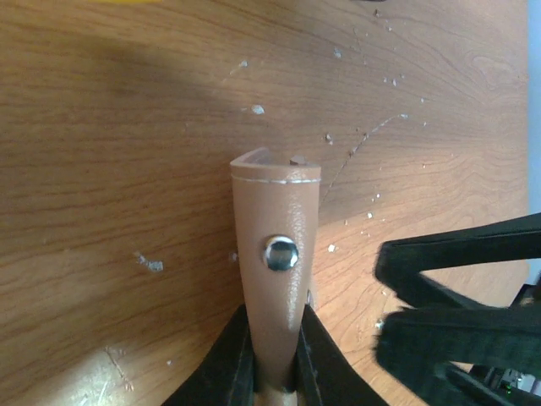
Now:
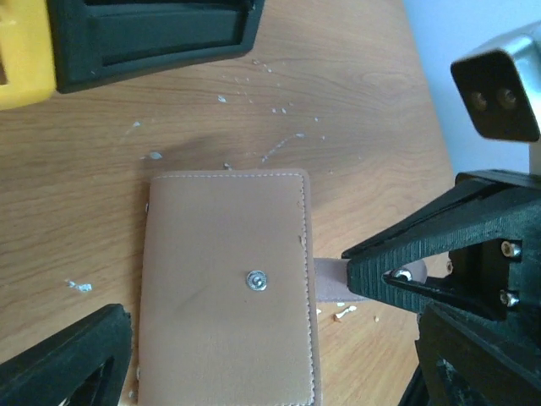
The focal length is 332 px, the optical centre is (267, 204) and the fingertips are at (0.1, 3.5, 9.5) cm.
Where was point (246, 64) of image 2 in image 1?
[368, 15]
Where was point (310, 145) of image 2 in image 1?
[411, 131]
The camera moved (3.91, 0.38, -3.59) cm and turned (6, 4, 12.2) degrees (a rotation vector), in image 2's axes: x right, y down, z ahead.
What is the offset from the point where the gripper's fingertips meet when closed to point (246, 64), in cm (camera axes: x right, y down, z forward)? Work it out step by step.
Same point in image 1: (368, 15)
Lens distortion: small
Corrected for the turn = (368, 15) rotated by (-6, -4, -12.2) degrees = (303, 47)
Shift in x = 303 - 246 = 57 px
Pixels from centre = 303 - 267 = 36 px
Depth = (focal length · move right - pixels from centre · move ahead) / shift = (332 · 3.91 - 36 · (-3.59)) / 57 = (1298.12 - (-129.24)) / 57 = 1427.36 / 57 = 25.0 cm
Right of the camera = (x - centre x) · depth / focal length = (246 - 267) · 25.0 / 332 = -1.6 cm
Down from the camera = (y - centre y) · depth / focal length = (64 - 204) · 25.0 / 332 = -10.5 cm
From the fingertips = (right, down, depth) - fingertips = (-1.6, -10.5, 25.0) - (0.1, 3.5, 9.5) = (-1.7, -14.0, 15.5) cm
Between the fingers? no
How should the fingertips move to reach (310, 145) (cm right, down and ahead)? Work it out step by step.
Same point in image 1: (411, 131)
Lens distortion: small
Corrected for the turn = (411, 131) rotated by (-6, -4, -12.2) degrees = (368, 143)
Shift in x = 368 - 310 = 58 px
Pixels from centre = 368 - 267 = 101 px
Depth = (focal length · move right - pixels from centre · move ahead) / shift = (332 · 3.91 - 101 · (-3.59)) / 58 = (1298.12 - (-362.59)) / 58 = 1660.71 / 58 = 28.6 cm
Right of the camera = (x - centre x) · depth / focal length = (310 - 267) · 28.6 / 332 = 3.7 cm
Down from the camera = (y - centre y) · depth / focal length = (145 - 204) · 28.6 / 332 = -5.1 cm
From the fingertips = (right, down, depth) - fingertips = (3.7, -5.1, 28.6) - (0.1, 3.5, 9.5) = (3.6, -8.6, 19.1) cm
Between the fingers? no
